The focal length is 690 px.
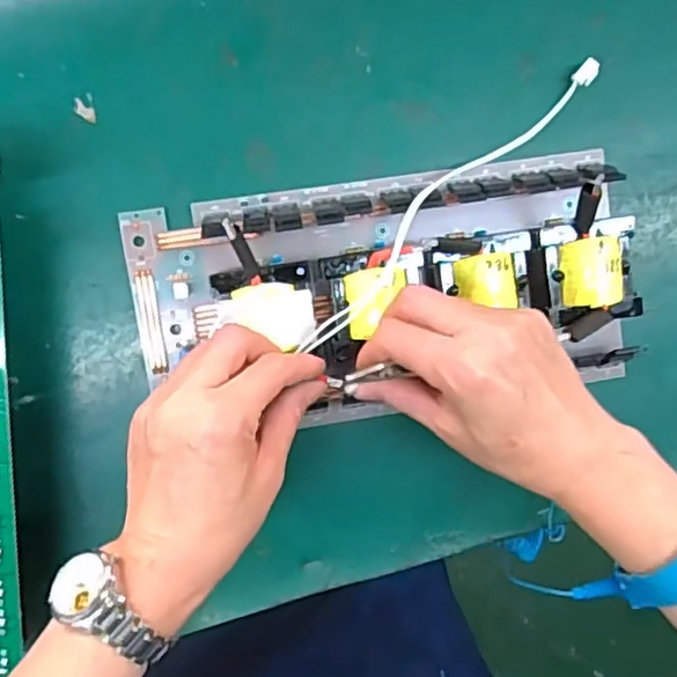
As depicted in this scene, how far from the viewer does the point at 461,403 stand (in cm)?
31.1

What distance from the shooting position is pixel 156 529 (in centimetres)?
30.5

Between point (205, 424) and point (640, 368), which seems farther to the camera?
point (640, 368)

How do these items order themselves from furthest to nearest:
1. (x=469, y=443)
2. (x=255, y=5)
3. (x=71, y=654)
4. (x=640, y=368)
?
1. (x=640, y=368)
2. (x=255, y=5)
3. (x=469, y=443)
4. (x=71, y=654)

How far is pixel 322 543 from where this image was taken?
16.88 inches

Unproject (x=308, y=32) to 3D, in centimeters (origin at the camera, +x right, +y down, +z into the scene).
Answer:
(-1.7, -17.4, 39.9)

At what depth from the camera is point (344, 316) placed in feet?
1.202

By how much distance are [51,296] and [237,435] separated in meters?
0.174

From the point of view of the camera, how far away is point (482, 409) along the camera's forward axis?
0.309 metres

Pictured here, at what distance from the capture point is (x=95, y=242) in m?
0.408

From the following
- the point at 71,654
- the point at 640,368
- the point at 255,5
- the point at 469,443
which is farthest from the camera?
the point at 640,368

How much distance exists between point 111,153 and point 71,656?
266 mm

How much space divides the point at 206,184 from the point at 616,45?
25.6 centimetres

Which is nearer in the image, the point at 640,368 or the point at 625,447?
the point at 625,447

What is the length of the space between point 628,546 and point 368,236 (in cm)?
21.7

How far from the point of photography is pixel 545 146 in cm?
41.7

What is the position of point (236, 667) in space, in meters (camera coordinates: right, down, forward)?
(-0.080, 0.258, 0.539)

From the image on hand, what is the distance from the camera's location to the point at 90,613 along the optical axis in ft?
0.940

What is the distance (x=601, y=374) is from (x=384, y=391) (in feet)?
0.511

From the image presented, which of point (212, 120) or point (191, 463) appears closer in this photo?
point (191, 463)

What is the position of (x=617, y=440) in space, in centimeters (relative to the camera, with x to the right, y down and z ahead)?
(13.0, 4.7, 31.8)

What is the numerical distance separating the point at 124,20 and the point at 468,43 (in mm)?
195

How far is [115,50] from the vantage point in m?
0.396
